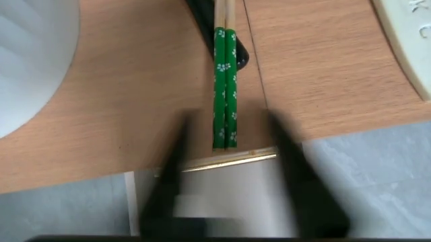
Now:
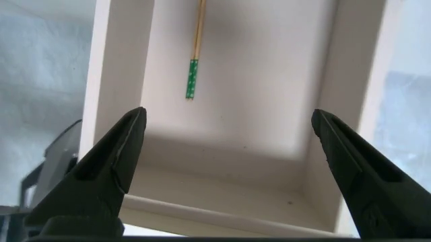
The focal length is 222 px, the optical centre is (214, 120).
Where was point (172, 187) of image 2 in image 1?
out of view
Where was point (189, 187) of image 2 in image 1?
out of view
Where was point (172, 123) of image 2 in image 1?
out of view
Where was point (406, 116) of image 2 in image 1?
[379, 156]
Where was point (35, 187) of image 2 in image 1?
out of view
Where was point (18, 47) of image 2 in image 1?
[43, 208]
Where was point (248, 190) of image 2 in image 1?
out of view
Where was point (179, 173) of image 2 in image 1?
out of view
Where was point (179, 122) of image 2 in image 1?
out of view
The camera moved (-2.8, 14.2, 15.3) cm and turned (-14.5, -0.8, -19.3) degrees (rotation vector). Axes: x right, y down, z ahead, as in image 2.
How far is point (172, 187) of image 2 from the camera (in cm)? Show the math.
Match in image 1: out of view, so can't triangulate
Depth by eye: about 32.3 cm
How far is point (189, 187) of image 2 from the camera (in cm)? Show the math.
Match in image 1: out of view, so can't triangulate
Depth by eye: about 33.3 cm
